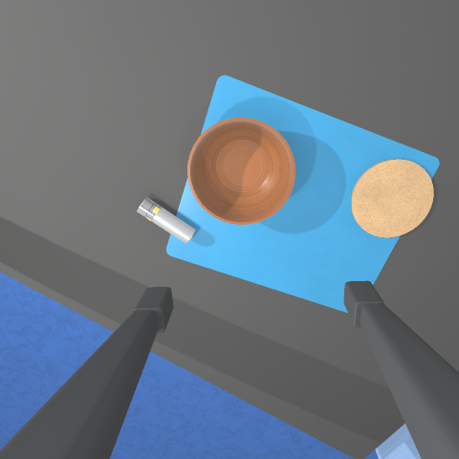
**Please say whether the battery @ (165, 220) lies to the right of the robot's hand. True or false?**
false

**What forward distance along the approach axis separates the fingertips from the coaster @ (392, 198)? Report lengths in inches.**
about 11.6 in

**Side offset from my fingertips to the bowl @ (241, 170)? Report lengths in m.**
left: 0.015 m

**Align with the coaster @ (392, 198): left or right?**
right

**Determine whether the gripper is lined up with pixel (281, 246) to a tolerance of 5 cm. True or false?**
false

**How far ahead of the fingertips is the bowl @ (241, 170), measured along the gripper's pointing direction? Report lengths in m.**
about 0.295 m

